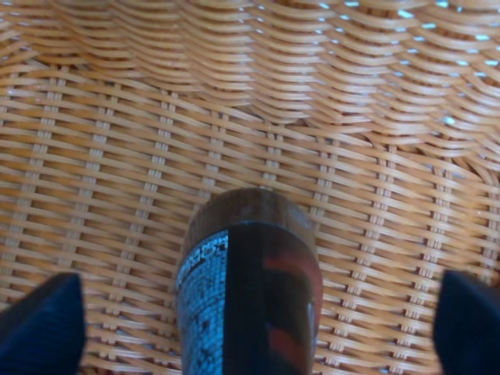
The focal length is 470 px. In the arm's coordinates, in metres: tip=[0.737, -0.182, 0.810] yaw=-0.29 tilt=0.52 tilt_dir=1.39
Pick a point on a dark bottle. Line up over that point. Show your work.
Dark bottle: at (266, 263)
Where the gripper would land: (267, 311)
Offset right in the image ≈ 0.000 m
Offset up in the image ≈ 0.011 m
Image right, in the arm's axes = (cos(yaw), sin(yaw)) = (cos(-0.29), sin(-0.29)) = (0.958, -0.286)
Image up, in the arm's axes = (-sin(yaw), cos(yaw)) = (0.286, 0.958)
Move = offset right · image right + offset up · image up = 0.000 · (0.958, -0.286) + 0.011 · (0.286, 0.958) = (0.003, 0.011) m
New position = tip + move = (0.737, -0.182) + (0.003, 0.011) = (0.740, -0.171) m
Distance to move = √(0.003² + 0.011²) = 0.011 m
Lined up to begin with (within 0.02 m)? 0.011 < 0.02, so yes
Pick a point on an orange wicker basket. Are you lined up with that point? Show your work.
Orange wicker basket: at (146, 107)
Where the gripper would land: (267, 311)
Offset right in the image ≈ -0.051 m
Offset up in the image ≈ 0.076 m
Image right, in the arm's axes = (cos(yaw), sin(yaw)) = (cos(-0.29), sin(-0.29)) = (0.958, -0.286)
Image up, in the arm's axes = (-sin(yaw), cos(yaw)) = (0.286, 0.958)
Move = offset right · image right + offset up · image up = -0.051 · (0.958, -0.286) + 0.076 · (0.286, 0.958) = (-0.027, 0.087) m
New position = tip + move = (0.737, -0.182) + (-0.027, 0.087) = (0.710, -0.095) m
Distance to move = √((-0.027)² + 0.087²) = 0.091 m
Lined up (within 0.02 m)? 0.091 ≥ 0.02, so no
